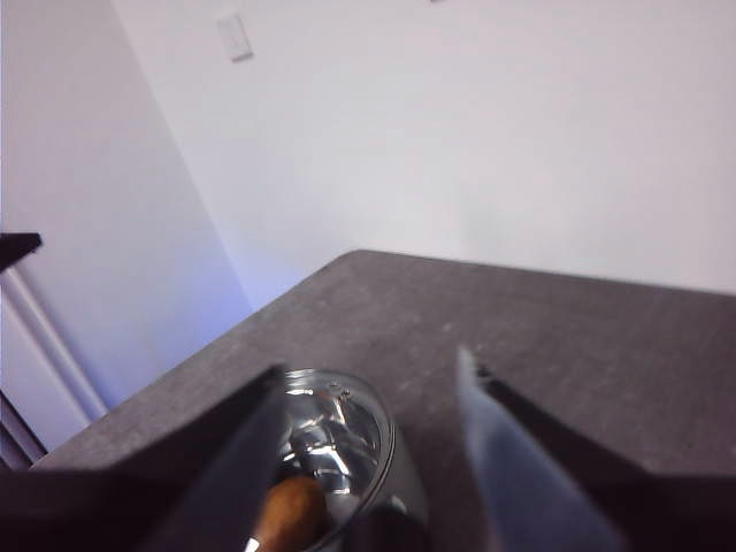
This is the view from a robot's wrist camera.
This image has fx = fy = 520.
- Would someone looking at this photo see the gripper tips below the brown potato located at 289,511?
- no
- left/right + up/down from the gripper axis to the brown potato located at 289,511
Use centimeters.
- 7.8 cm to the left, then 29.5 cm down
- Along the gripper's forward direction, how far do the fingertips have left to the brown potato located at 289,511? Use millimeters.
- 243 mm
